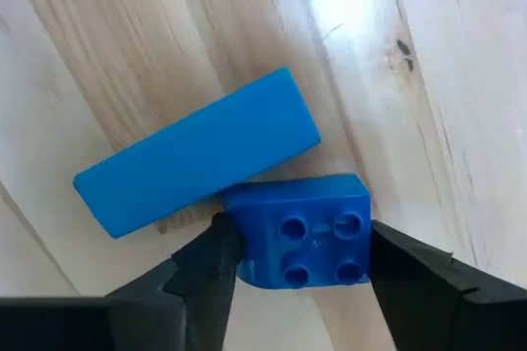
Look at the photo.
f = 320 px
nearer to end effector the small blue four-stud block at [302, 244] vs the long blue bar at [194, 166]: the small blue four-stud block
